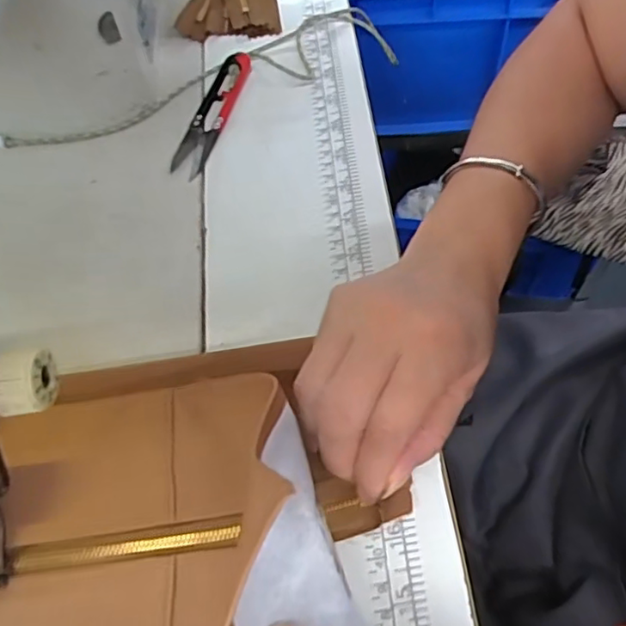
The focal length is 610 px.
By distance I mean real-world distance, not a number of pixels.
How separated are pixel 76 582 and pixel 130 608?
0.026 metres

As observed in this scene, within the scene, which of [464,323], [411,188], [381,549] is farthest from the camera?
[411,188]

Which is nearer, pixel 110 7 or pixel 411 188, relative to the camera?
pixel 110 7

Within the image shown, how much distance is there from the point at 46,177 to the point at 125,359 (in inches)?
5.45

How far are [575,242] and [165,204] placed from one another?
0.601m

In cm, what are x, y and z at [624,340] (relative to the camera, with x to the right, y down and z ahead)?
(23.8, 2.2, 44.2)

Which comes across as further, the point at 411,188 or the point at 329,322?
the point at 411,188

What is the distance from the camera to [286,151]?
1.276 feet

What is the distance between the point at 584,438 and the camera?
422 mm

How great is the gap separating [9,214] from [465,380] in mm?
285

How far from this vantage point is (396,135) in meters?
0.723

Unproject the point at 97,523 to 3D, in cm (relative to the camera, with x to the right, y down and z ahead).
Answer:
(-9.3, 9.2, 28.9)

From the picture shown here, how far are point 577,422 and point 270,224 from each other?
268mm

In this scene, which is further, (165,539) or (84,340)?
(84,340)

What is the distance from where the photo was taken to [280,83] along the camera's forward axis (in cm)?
41.4

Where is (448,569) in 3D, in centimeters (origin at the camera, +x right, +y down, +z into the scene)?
(6.0, 11.3, 27.1)

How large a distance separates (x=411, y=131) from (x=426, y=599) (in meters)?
0.574

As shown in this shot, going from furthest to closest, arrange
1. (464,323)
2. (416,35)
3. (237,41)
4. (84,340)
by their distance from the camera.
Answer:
(416,35)
(237,41)
(84,340)
(464,323)

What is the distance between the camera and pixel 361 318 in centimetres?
25.7

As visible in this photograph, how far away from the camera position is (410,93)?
2.186 feet

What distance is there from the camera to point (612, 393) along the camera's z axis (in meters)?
0.406

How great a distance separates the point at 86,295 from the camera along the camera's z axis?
346 mm

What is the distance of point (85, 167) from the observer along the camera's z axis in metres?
0.386
